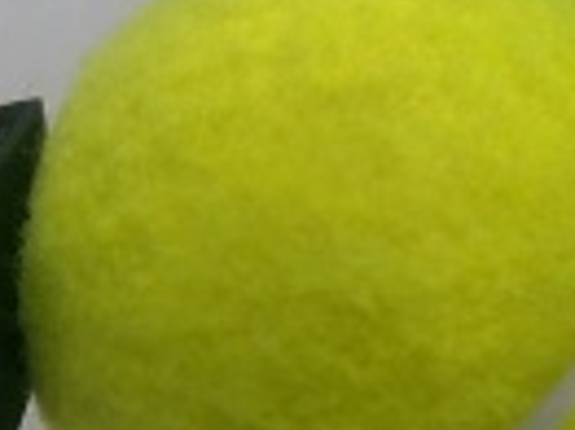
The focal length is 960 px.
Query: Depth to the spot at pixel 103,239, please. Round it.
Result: That's 6 centimeters.
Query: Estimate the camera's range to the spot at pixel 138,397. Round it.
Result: It's roughly 6 centimeters from the lens.
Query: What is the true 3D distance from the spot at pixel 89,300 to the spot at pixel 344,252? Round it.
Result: Roughly 2 centimeters.
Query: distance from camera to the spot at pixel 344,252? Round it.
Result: I'd say 5 centimeters.
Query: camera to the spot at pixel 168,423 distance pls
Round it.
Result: Depth: 6 centimeters.
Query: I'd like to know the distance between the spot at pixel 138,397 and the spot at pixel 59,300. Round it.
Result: Approximately 1 centimeter.
